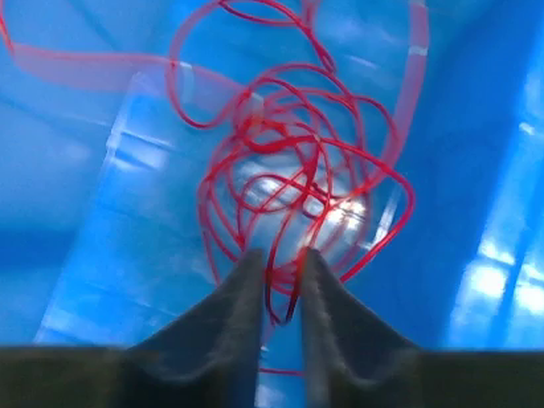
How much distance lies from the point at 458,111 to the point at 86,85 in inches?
5.23

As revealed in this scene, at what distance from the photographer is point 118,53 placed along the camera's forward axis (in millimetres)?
206

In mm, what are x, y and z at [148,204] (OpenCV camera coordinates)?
(-54, 0, 231)

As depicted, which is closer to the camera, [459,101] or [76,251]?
[459,101]

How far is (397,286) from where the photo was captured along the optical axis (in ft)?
0.571

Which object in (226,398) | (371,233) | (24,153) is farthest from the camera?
(371,233)

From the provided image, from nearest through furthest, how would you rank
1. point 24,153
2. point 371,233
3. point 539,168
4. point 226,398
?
1. point 226,398
2. point 539,168
3. point 24,153
4. point 371,233

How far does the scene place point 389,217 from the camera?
0.226 metres

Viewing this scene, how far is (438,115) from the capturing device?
19.9cm

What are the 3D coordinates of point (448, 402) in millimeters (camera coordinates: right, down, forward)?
(11, 12, 32)

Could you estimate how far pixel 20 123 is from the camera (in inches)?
6.20

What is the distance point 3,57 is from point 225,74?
0.109 metres

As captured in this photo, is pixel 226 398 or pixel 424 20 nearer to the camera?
pixel 226 398

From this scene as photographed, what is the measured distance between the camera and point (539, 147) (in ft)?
0.399

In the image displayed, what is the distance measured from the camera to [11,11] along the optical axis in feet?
0.445

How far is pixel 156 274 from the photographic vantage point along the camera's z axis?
0.755ft

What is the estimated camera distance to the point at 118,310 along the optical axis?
0.230 meters

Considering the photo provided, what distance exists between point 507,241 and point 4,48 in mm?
137

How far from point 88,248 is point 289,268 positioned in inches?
3.49

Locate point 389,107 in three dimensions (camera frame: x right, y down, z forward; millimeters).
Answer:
(53, -43, 231)

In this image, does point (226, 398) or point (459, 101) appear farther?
point (459, 101)

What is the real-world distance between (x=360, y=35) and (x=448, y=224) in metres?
0.120

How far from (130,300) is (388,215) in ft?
0.390
